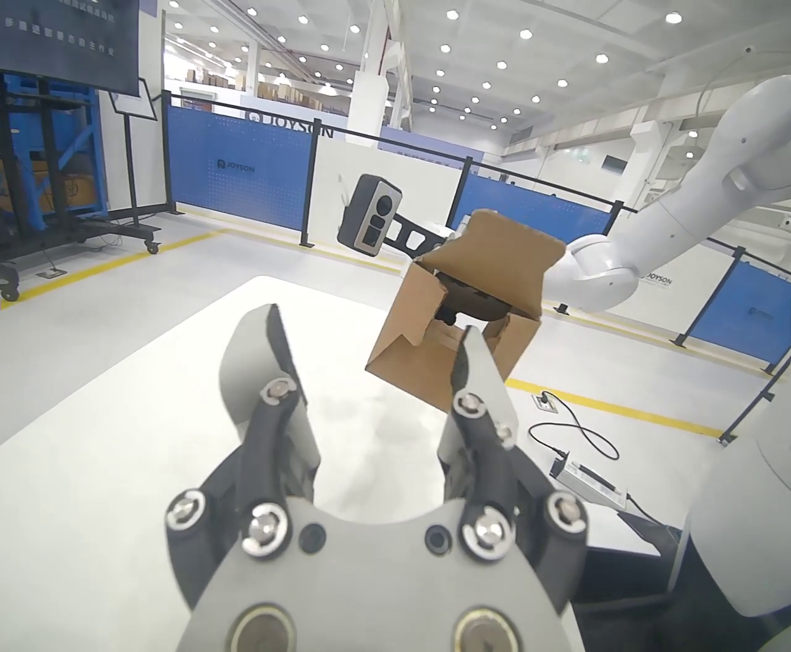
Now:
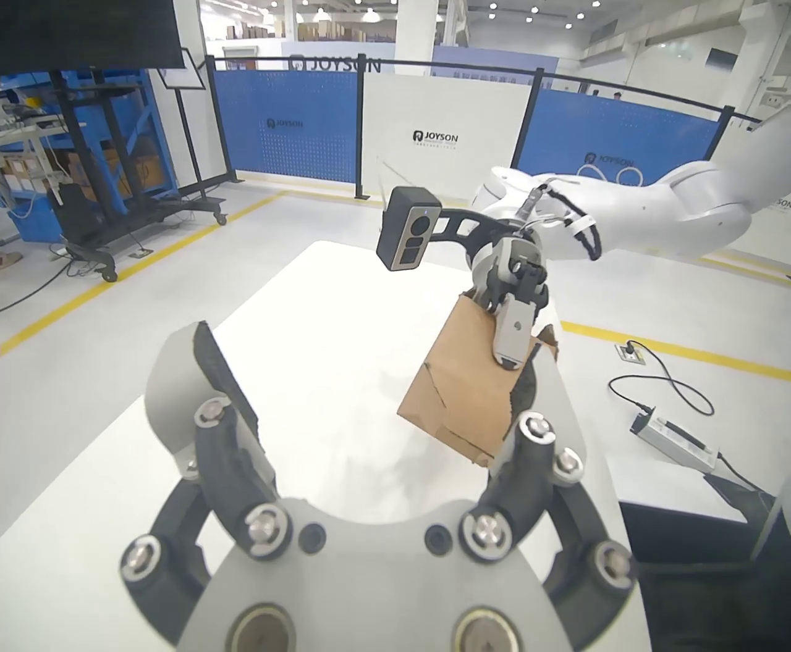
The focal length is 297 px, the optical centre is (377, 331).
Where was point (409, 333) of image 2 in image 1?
[349, 369]
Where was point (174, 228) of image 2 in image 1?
[96, 251]
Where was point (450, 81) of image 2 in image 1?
[394, 156]
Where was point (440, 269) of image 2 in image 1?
[381, 313]
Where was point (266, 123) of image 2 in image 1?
[216, 163]
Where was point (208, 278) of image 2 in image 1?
[127, 308]
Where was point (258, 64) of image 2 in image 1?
[215, 108]
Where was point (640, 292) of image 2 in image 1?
[550, 349]
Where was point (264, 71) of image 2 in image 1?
[221, 116]
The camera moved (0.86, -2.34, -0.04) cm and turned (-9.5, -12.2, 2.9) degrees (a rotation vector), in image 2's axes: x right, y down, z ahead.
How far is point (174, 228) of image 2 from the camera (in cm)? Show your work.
Match in image 1: (96, 251)
Lens distortion: too large to triangulate
Depth by eye ~ 226.8 cm
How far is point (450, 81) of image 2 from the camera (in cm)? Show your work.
Match in image 1: (394, 156)
Lens distortion: too large to triangulate
Depth by eye ~ 228.1 cm
